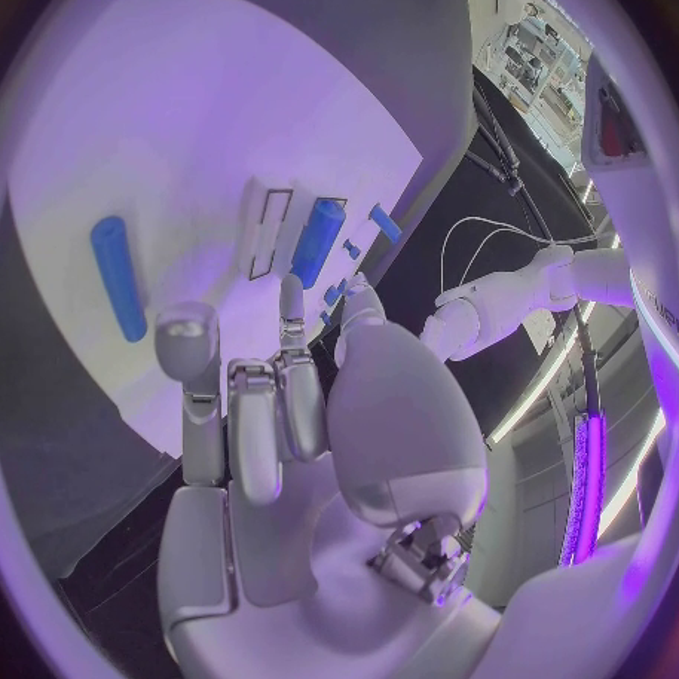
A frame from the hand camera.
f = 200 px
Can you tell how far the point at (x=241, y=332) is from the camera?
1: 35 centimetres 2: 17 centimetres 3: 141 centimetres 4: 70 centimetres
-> 2
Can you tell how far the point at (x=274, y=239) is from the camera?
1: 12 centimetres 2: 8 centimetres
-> 1
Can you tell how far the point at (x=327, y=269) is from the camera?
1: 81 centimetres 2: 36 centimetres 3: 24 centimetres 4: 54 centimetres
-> 3
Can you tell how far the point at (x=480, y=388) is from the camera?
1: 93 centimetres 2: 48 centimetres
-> 1
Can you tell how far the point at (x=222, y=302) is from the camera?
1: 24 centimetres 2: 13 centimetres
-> 2
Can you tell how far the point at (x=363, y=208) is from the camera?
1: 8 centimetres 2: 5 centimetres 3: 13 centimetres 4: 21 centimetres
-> 4
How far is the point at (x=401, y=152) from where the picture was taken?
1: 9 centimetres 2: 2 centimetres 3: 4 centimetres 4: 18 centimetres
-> 4
